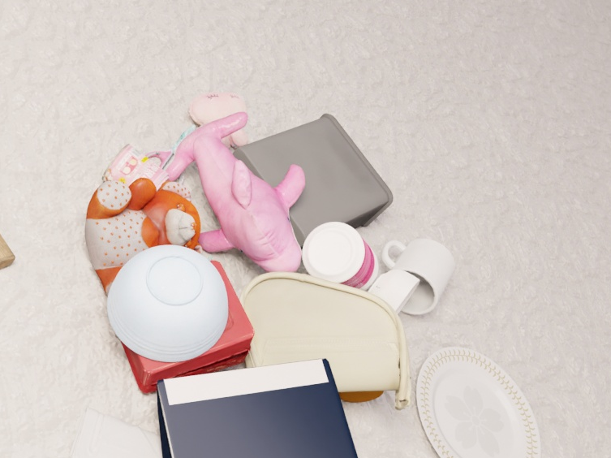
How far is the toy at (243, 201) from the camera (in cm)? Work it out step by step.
Endpoints: (244, 112), (245, 255)
Physical size ≈ 20.4 cm
Apparent size = √((245 − 244)² + (255 − 112)²) = 143 px
Focal length ≈ 740 px
Depth = focal length × physical size / apparent size = 740 × 20.4 / 143 = 105.6 cm
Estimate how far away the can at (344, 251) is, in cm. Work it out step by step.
Endpoints: (302, 255), (375, 255)
Physical size ≈ 10.9 cm
Apparent size = 375 − 302 = 73 px
Depth = focal length × physical size / apparent size = 740 × 10.9 / 73 = 110.5 cm
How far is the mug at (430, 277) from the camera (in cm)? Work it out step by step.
Endpoints: (418, 238), (418, 315)
Physical size ≈ 12.6 cm
Apparent size = 315 − 238 = 77 px
Depth = focal length × physical size / apparent size = 740 × 12.6 / 77 = 121.1 cm
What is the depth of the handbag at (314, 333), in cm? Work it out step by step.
Endpoints: (245, 313), (408, 360)
Physical size ≈ 23.5 cm
Apparent size = √((408 − 245)² + (360 − 313)²) = 170 px
Depth = focal length × physical size / apparent size = 740 × 23.5 / 170 = 102.3 cm
